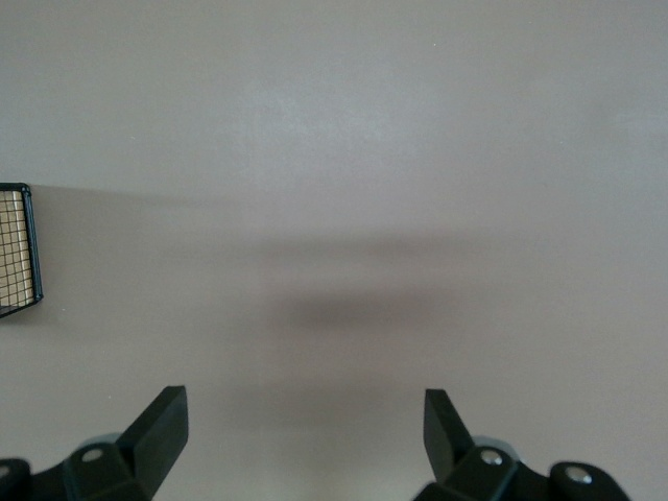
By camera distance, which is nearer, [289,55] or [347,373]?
[289,55]

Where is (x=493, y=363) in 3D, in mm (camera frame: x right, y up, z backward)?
(218, -155, -559)

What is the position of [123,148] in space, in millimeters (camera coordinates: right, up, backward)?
(-270, 131, -508)

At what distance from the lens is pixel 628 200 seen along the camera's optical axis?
518 millimetres

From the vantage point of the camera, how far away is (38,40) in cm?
48.5

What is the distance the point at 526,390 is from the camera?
56.6cm

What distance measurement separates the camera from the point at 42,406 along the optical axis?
57.1 centimetres

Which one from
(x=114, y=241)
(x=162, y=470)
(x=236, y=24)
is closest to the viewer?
(x=162, y=470)

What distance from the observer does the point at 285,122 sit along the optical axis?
19.77 inches

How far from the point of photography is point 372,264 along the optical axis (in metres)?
0.53

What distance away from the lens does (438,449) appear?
129 millimetres

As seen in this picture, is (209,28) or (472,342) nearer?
(209,28)

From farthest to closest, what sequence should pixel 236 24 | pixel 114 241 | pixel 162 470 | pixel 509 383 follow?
pixel 509 383 > pixel 114 241 > pixel 236 24 > pixel 162 470

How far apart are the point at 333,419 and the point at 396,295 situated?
0.20 m

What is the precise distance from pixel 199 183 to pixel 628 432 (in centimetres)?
69.4

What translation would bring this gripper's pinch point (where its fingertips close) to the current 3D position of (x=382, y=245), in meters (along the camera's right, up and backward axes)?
(0.071, 0.068, -0.366)

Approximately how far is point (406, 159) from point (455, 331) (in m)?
0.24

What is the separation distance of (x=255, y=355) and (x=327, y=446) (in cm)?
17.2

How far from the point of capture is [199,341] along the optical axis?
55.4cm

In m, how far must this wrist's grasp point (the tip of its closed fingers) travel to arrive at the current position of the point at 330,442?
0.47

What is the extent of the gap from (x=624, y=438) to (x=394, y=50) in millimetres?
628

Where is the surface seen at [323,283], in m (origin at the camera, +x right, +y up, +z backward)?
(-0.018, -0.042, -0.539)

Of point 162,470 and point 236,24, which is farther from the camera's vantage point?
point 236,24

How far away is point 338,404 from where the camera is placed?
1.870 feet

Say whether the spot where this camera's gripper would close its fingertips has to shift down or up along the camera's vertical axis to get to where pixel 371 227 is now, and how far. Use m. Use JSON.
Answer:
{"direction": "up", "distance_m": 0.092}

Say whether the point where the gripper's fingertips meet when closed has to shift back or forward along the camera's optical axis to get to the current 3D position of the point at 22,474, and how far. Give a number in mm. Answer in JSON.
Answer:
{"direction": "back", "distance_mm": 61}

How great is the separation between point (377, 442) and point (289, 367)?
169 millimetres
